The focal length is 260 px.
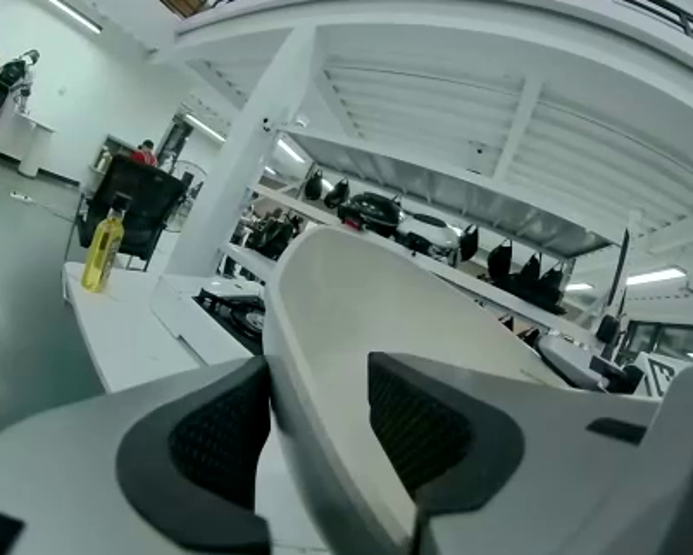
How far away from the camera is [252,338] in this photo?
0.47 m

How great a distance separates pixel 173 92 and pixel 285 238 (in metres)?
3.96

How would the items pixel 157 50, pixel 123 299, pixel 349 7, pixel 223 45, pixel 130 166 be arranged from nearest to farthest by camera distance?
pixel 123 299 → pixel 130 166 → pixel 349 7 → pixel 223 45 → pixel 157 50

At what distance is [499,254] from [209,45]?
10.591ft

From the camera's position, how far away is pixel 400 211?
1.36m

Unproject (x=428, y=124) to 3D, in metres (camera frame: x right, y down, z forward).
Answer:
(0.911, -1.586, 2.440)

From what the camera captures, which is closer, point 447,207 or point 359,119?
point 447,207

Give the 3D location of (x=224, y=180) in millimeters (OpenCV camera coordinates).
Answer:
(-728, -575, 1380)

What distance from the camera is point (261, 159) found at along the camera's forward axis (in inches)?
58.23

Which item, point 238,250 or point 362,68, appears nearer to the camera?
point 238,250

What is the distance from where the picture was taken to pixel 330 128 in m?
3.21

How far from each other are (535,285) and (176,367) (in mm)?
1698

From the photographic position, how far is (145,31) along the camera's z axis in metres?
1.86

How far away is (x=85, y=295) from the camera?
0.36m

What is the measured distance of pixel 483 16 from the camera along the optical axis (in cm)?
92.6

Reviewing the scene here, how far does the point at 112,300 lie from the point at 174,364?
0.677 ft

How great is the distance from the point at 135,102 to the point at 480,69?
4.70 metres

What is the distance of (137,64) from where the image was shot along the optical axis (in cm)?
240.9

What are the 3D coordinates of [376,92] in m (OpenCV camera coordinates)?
(0.349, -1.844, 2.223)

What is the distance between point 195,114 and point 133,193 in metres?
4.58

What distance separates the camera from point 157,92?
2931mm

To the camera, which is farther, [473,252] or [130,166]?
[473,252]

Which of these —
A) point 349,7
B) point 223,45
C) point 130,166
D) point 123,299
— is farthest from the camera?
point 223,45
